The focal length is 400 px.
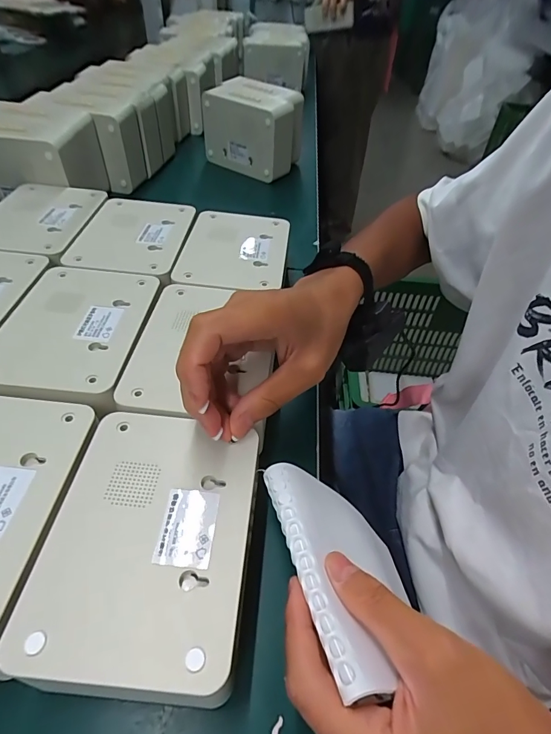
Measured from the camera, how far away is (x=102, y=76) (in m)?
0.596

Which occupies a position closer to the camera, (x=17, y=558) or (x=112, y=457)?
(x=17, y=558)

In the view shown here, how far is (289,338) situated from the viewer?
24.1 centimetres

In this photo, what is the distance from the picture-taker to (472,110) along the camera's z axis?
233.7 centimetres

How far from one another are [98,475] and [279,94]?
0.606m

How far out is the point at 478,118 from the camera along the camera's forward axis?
2.332 m

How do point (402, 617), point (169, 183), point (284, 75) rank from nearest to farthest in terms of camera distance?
point (402, 617)
point (169, 183)
point (284, 75)

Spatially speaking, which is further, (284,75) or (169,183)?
(284,75)

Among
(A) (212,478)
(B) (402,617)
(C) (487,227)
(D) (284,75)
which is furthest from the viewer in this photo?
(D) (284,75)

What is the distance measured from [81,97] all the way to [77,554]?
588 millimetres

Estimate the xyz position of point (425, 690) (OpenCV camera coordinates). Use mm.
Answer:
(62, 133, 166)

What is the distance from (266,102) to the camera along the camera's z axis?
22.85 inches

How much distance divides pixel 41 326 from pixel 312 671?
0.949 ft

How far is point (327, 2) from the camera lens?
113.8 cm

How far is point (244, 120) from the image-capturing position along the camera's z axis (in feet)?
1.944

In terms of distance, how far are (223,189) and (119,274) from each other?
365 millimetres

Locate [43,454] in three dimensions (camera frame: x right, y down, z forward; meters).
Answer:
(-0.139, 0.053, 0.243)

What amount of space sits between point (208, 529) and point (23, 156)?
0.456 metres

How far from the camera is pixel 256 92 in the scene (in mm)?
594

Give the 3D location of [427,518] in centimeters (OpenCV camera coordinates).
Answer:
(15.2, 15.2, 40.4)

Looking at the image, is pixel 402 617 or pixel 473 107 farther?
pixel 473 107

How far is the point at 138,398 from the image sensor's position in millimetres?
276

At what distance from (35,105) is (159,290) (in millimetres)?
343
